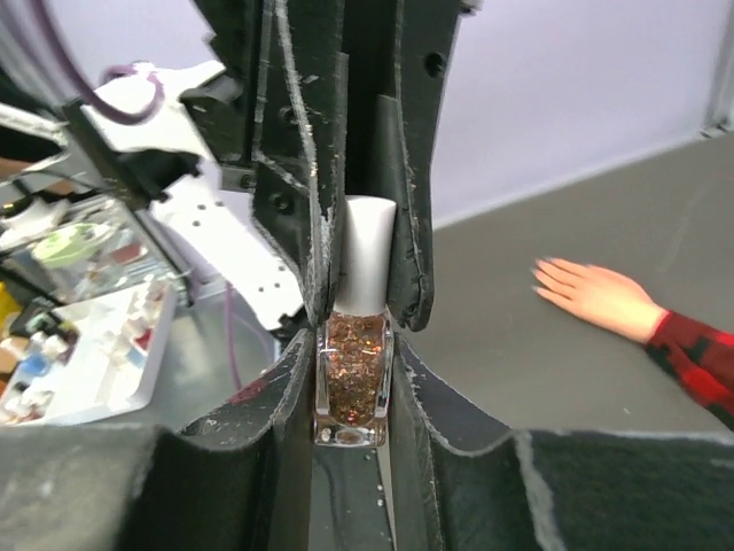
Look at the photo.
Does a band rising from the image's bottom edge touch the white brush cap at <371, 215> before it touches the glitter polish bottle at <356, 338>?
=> no
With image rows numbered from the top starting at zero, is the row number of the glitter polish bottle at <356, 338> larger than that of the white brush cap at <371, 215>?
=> yes
